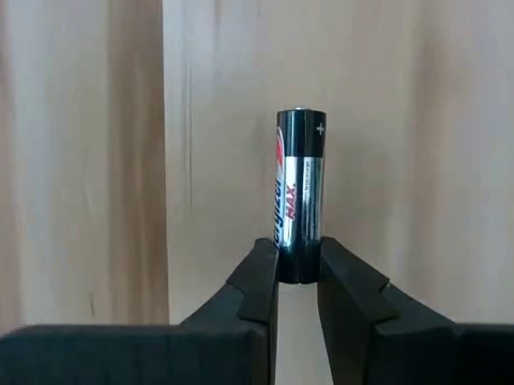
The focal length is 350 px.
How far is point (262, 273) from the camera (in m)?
0.079
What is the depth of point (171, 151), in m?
0.113
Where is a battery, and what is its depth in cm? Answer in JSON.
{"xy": [301, 122], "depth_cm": 9.3}
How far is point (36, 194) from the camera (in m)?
0.106
